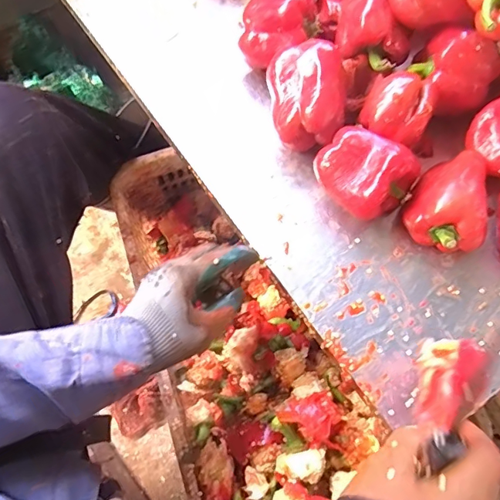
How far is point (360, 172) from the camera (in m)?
0.458
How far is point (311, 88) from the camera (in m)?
0.476
